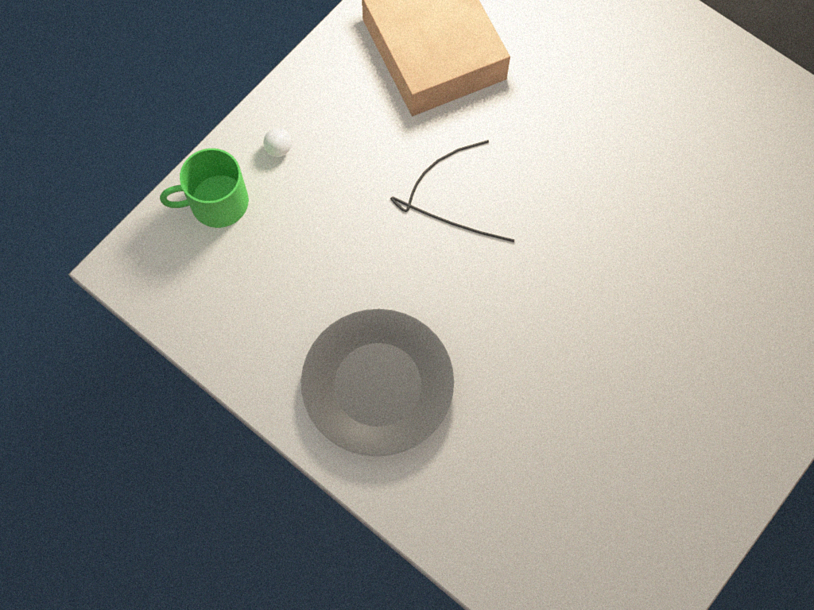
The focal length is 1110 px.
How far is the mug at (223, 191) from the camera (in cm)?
158.4
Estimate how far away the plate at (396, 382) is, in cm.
154.1
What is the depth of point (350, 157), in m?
1.682
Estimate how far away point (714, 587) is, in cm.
146.8
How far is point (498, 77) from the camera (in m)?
1.711
